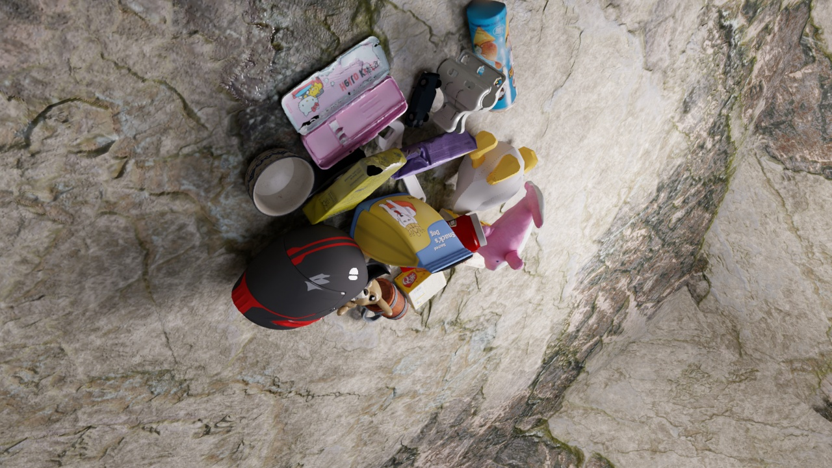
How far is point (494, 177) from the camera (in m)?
1.280
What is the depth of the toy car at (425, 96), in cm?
112.9
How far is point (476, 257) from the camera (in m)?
1.456
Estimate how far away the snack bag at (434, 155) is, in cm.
116.7
